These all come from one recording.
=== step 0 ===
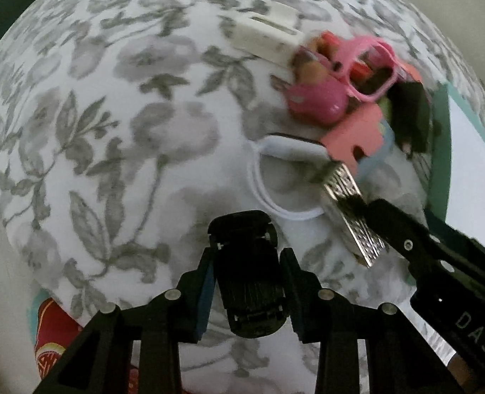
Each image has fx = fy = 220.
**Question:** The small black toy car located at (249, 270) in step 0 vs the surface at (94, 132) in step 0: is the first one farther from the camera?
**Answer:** No.

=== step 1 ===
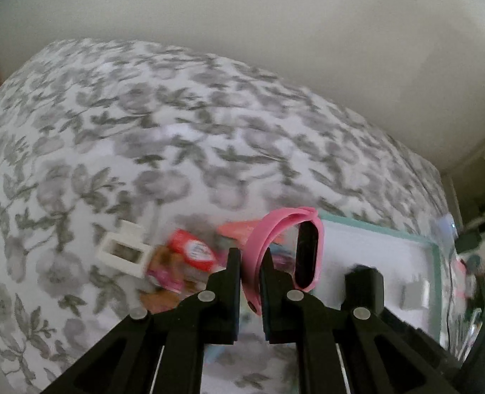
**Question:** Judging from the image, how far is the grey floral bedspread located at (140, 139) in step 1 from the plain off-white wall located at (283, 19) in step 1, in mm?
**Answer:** approx 369 mm

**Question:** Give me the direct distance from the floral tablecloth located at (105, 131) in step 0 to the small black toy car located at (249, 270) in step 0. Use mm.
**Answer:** About 141 mm, straight-line.

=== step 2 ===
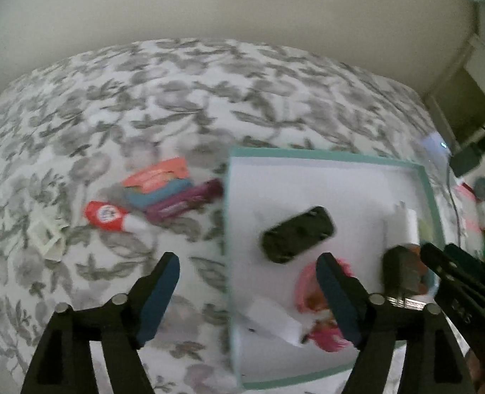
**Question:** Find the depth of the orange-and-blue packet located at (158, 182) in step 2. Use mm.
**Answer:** About 211 mm from the camera.

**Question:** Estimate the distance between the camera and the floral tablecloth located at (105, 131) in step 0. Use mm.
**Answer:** Roughly 137 mm from the viewpoint.

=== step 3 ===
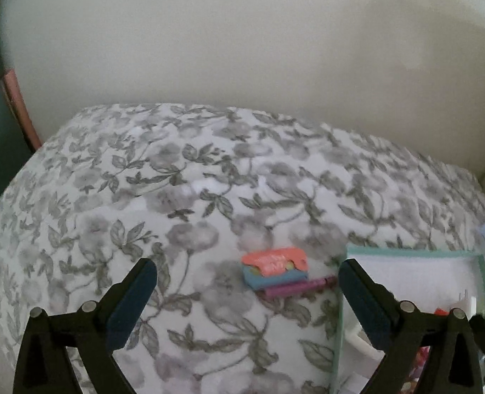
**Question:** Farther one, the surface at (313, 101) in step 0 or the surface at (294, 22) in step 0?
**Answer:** That would be the surface at (294, 22) in step 0.

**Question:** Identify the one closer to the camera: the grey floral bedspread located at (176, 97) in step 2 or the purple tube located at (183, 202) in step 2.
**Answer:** The purple tube is nearer.

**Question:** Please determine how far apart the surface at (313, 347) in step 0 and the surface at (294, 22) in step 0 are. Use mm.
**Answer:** roughly 293 mm

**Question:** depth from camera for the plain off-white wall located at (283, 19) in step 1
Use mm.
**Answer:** Roughly 332 mm from the viewpoint.

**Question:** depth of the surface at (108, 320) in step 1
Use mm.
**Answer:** The depth is 165 mm.

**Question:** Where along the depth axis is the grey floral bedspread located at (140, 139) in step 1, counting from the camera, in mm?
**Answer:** Estimated at 258 mm.

